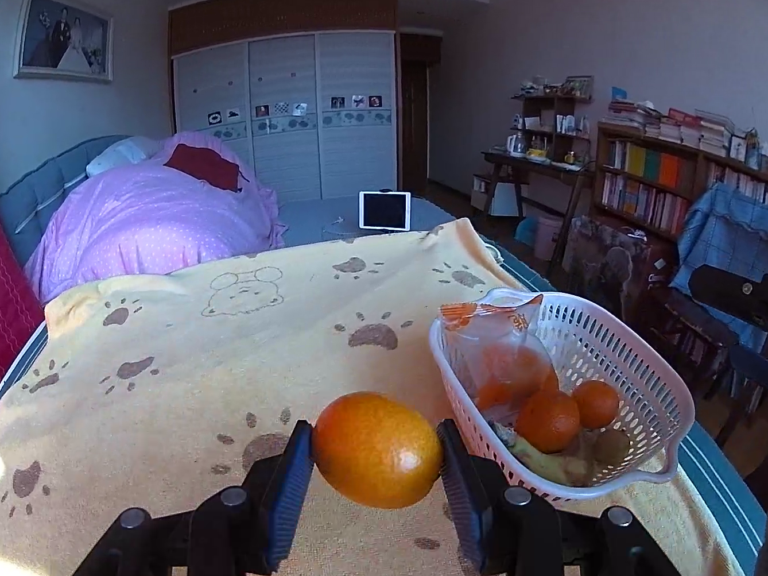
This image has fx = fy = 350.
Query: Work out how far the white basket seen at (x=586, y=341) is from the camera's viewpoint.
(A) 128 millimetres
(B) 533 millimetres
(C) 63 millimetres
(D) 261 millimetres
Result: D
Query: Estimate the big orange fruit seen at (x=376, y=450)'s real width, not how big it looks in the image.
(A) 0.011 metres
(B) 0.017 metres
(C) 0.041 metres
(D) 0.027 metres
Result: C
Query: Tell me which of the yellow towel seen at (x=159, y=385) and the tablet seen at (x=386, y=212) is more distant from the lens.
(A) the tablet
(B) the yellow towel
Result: A
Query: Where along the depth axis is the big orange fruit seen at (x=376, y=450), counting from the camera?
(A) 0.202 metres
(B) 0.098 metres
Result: B
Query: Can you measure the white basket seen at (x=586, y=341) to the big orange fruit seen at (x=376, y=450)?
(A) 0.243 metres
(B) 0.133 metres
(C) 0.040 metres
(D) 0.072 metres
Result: A
